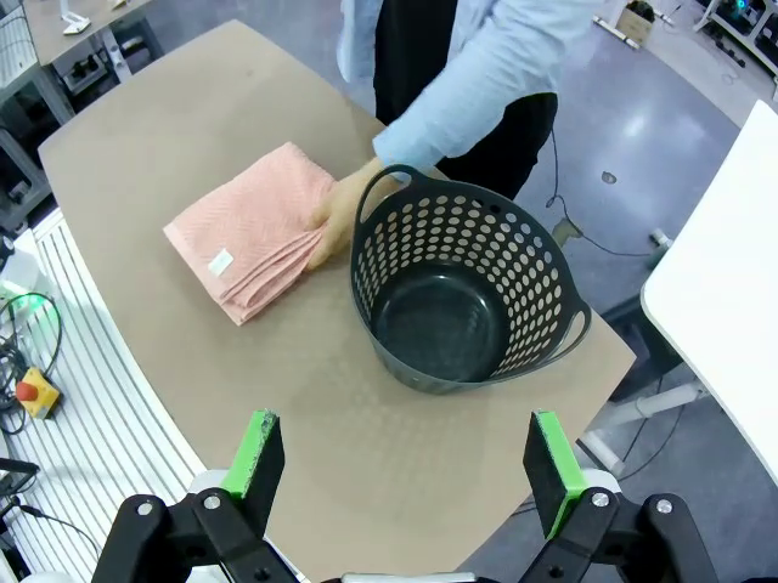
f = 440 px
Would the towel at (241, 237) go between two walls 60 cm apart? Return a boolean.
True
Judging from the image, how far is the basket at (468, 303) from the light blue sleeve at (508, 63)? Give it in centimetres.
35.2
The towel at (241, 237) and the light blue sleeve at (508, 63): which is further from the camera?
towel
